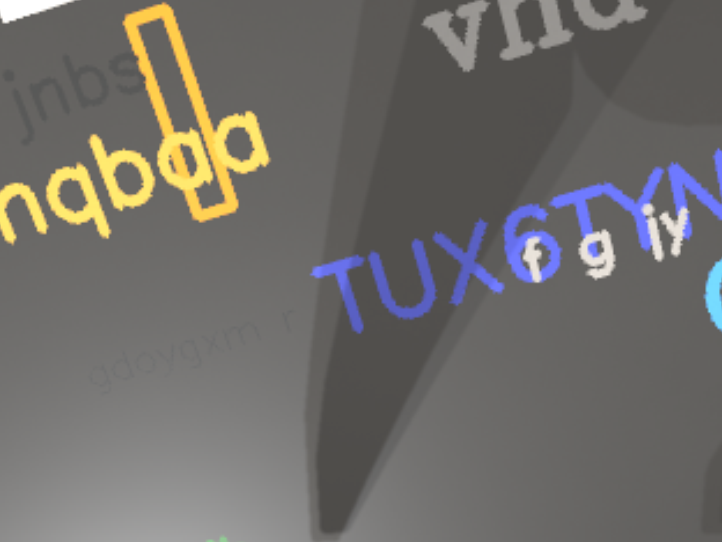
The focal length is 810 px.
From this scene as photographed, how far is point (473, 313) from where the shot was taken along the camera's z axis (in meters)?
0.141

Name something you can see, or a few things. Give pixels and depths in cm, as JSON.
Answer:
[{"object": "box", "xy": [489, 255], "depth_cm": 13.9}]

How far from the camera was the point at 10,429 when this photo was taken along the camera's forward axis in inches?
5.88

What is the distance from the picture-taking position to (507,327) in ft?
0.463

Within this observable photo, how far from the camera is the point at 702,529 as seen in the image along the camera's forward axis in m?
0.144

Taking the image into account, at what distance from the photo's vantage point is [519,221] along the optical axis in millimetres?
138

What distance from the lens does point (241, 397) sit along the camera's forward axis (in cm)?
14.6

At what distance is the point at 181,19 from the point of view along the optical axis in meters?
0.137

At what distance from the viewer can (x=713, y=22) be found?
5.19 inches
